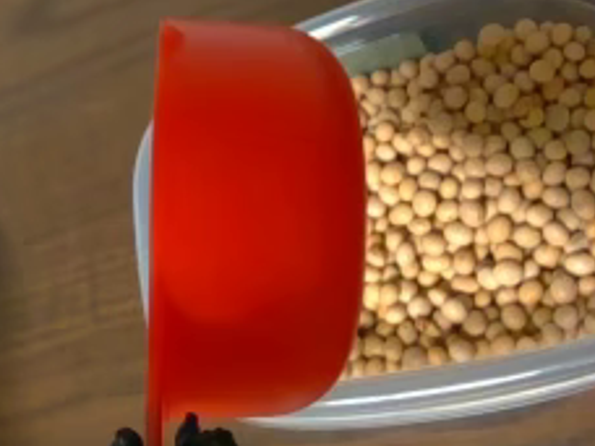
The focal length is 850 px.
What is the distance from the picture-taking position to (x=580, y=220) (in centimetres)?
24.1

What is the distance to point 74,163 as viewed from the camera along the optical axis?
376mm

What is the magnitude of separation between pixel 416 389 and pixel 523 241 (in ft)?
0.168

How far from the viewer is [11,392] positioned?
359mm

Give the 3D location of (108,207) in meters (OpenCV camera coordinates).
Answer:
(-0.083, -0.007, 0.363)

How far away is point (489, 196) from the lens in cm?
25.1

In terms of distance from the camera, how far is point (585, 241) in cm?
24.0

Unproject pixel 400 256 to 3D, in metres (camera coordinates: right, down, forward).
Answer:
(0.029, 0.010, 0.258)

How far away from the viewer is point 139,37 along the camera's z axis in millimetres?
379

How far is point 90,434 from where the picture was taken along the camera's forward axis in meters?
0.340

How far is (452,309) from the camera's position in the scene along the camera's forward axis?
0.250 metres

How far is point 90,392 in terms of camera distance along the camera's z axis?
1.130 feet

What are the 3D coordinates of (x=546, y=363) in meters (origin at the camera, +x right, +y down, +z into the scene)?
(0.059, 0.035, 0.223)

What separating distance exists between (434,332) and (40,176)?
0.210 meters
